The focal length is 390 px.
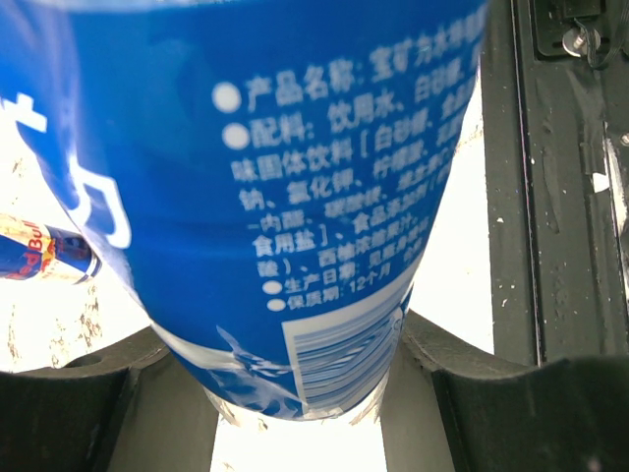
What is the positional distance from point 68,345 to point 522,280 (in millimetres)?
431

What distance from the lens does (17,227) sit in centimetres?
30.1

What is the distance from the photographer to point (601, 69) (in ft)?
1.10

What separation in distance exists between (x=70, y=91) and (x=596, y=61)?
0.43 m

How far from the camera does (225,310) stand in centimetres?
6.7

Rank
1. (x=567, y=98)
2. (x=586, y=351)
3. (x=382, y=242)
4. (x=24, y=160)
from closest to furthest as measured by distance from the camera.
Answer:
1. (x=382, y=242)
2. (x=586, y=351)
3. (x=567, y=98)
4. (x=24, y=160)

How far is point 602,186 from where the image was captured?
12.61 inches

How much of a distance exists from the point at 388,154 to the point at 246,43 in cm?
2.4

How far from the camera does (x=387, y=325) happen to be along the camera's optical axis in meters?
0.08

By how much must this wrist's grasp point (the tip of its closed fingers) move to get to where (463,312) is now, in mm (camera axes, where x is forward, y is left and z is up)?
(172, -129, -41)

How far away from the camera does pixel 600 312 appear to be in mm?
303

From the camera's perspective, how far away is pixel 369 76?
48mm

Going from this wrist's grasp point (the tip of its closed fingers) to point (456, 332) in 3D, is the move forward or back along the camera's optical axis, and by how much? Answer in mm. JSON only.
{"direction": "forward", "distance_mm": 171}

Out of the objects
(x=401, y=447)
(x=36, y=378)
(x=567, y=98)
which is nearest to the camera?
(x=36, y=378)

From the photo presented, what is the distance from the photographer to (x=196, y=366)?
8.3 cm

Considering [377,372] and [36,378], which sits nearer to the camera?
[36,378]

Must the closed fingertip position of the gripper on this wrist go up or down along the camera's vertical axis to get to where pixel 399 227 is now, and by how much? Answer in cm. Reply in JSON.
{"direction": "up", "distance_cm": 2.1}

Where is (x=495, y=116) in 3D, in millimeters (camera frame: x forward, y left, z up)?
(352, -165, 114)

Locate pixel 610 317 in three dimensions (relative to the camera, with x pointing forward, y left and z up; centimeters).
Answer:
(30.0, -23.2, -6.0)

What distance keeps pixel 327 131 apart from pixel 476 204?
1.043 feet

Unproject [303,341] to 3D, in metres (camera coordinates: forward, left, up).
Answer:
(0.073, 0.003, -0.019)

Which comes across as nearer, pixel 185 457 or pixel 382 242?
pixel 382 242

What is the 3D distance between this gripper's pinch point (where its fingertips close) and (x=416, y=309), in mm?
205

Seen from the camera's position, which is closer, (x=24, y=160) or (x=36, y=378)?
(x=36, y=378)

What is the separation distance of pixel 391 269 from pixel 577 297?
31.2 cm

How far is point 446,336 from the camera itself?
0.299 feet

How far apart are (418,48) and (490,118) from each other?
0.35 metres
